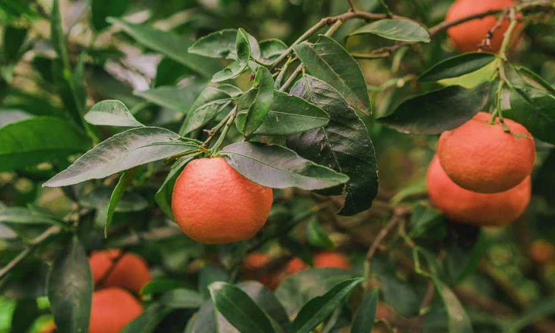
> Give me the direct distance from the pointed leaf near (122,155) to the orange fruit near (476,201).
10.3 in.
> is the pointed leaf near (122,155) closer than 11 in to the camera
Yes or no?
No.
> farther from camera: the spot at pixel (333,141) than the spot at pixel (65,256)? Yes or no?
No.
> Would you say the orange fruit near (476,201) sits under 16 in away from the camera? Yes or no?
No.
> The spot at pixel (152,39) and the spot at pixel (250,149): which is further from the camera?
The spot at pixel (152,39).
